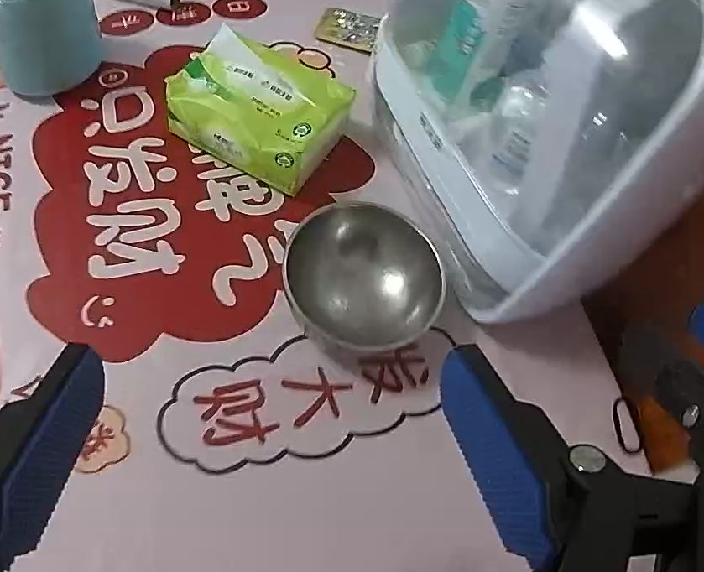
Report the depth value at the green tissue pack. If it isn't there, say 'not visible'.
Around 37.7cm.

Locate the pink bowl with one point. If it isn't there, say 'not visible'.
not visible

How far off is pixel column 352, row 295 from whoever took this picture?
Around 35.6cm.

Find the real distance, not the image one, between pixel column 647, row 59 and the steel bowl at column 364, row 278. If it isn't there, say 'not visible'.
Around 23.1cm.

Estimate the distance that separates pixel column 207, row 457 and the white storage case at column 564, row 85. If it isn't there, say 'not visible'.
Around 30.7cm.

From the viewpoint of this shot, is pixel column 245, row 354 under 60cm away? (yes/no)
Yes.

